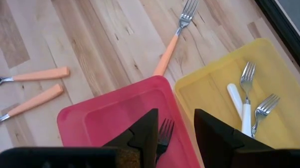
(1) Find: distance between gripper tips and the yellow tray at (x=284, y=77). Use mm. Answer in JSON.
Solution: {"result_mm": 316}
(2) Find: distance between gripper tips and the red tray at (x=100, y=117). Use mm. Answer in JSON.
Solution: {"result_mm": 242}
